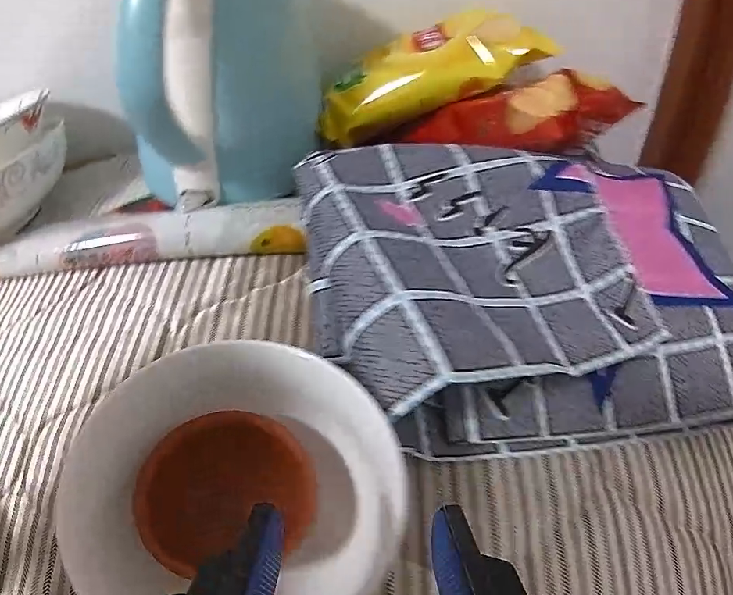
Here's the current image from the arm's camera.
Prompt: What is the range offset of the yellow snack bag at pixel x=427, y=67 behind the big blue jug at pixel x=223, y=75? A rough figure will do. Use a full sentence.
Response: Relative to the big blue jug at pixel x=223, y=75, the yellow snack bag at pixel x=427, y=67 is further back by 0.05m.

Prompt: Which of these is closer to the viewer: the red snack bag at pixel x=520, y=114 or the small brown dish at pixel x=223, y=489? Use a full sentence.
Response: For the red snack bag at pixel x=520, y=114 versus the small brown dish at pixel x=223, y=489, closer to the camera is the small brown dish.

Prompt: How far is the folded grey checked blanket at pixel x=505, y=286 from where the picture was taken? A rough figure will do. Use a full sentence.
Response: The folded grey checked blanket at pixel x=505, y=286 appears at a camera distance of 0.24m.

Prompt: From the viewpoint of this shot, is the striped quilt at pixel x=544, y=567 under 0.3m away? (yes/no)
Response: yes

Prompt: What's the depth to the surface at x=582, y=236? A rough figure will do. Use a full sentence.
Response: The depth of the surface at x=582, y=236 is 0.25m.

